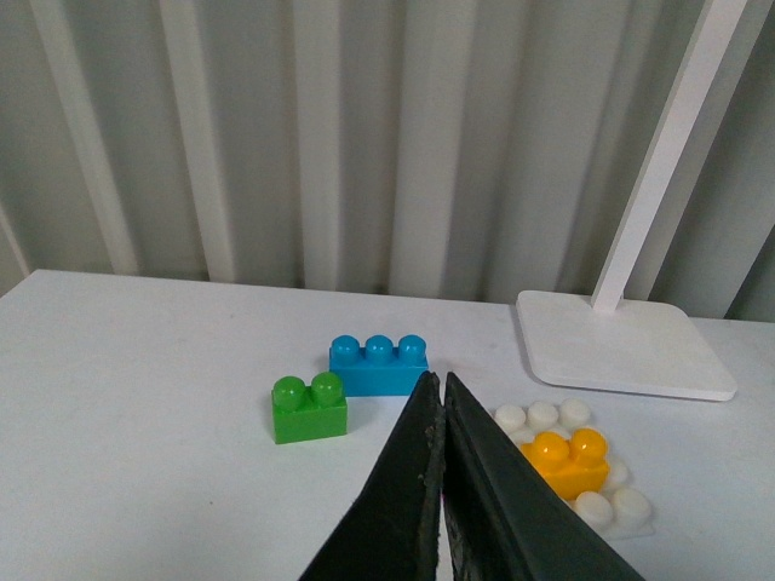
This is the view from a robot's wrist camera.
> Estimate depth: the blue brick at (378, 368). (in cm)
46.9 cm.
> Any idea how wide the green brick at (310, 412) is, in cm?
6.2 cm.
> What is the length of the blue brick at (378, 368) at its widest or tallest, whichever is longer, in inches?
3.8 in.
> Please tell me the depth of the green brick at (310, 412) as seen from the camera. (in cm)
41.7 cm.
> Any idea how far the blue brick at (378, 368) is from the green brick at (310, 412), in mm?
84 mm.
